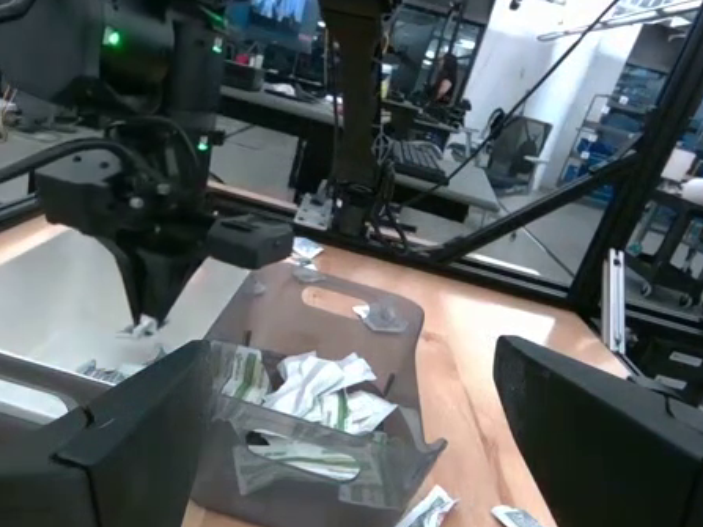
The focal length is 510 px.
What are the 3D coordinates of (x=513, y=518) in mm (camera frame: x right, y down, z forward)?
(104, 165, 338)

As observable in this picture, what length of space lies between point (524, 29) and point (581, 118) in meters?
0.865

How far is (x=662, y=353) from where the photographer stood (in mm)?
797

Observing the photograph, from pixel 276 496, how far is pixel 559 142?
15.242 feet

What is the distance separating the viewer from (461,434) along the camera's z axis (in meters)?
0.420

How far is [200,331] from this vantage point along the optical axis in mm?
404

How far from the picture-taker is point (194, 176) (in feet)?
0.945

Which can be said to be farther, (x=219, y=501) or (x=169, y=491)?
(x=219, y=501)

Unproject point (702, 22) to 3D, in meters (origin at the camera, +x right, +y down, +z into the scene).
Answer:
(0.445, -0.308, 0.693)

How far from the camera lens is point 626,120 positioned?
14.061 feet

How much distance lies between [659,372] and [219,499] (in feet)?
2.477

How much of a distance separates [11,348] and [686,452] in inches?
14.80

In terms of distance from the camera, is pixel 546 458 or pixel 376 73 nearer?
pixel 546 458

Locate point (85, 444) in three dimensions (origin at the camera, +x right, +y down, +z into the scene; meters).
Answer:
(-0.033, 0.022, 0.060)

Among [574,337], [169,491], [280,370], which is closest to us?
[169,491]

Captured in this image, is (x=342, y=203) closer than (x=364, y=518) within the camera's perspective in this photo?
No

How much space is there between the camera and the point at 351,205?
753mm

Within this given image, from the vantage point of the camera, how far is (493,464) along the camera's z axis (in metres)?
0.393

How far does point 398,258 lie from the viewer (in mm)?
784

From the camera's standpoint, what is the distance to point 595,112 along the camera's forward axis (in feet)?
14.150

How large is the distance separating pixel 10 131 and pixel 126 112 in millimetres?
4149

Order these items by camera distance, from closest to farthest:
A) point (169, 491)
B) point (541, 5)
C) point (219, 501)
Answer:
point (169, 491) < point (219, 501) < point (541, 5)

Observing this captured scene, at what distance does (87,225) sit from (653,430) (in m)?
0.268
